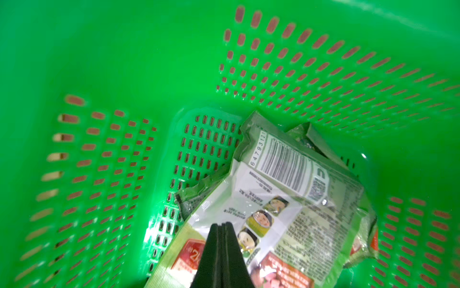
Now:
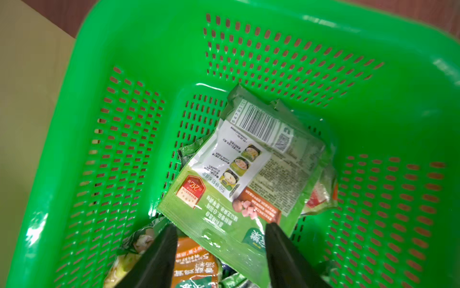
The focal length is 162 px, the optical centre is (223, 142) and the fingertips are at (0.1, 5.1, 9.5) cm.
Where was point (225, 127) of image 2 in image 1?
[242, 172]
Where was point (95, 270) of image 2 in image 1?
out of view
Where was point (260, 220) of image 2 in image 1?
out of view
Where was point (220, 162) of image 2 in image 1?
[233, 219]
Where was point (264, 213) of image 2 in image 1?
[292, 286]
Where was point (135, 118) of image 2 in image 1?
[113, 165]
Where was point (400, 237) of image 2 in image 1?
out of view
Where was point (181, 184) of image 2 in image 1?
[178, 254]
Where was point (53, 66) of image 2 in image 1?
out of view
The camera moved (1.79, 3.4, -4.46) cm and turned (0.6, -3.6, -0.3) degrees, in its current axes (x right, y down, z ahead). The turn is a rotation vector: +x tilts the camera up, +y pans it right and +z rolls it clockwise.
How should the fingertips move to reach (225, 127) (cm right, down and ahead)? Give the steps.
Match in image 1: (242, 172)
Lens distortion: small
With the camera's turn undone = (242, 172) rotated by (-0.6, 3.6, 0.3) degrees = (252, 174)
Disparity in y = 174 - 127 = 47 px
Pixels from centre = 174 - 142 = 32 px
Depth = (focal length · move down - pixels from centre · move ahead) / disparity = (162 · 3.4 - 32 · (-4.46)) / 47 = (550.8 - (-142.72)) / 47 = 693.52 / 47 = 14.8 cm
Right of the camera = (x - centre x) · depth / focal length = (225 - 223) · 14.8 / 162 = 0.2 cm
Down from the camera = (y - centre y) · depth / focal length = (127 - 142) · 14.8 / 162 = -1.4 cm
From the fingertips = (right, down, depth) - fingertips = (0.2, -1.4, 14.8) - (0.1, 5.1, 9.5) = (0.1, -6.5, 5.3) cm
Between the fingers? no
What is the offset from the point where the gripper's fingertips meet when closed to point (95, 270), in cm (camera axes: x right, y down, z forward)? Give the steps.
Match in image 1: out of view, so can't triangulate
Depth by eye ≈ 14.2 cm
Right of the camera ≈ -11.2 cm
Down from the camera ≈ 10.6 cm
From the fingertips = (right, down, depth) - fingertips = (-11.2, 10.6, 14.2) - (0.1, 5.1, 9.5) = (-11.3, 5.5, 4.7) cm
Between the fingers? no
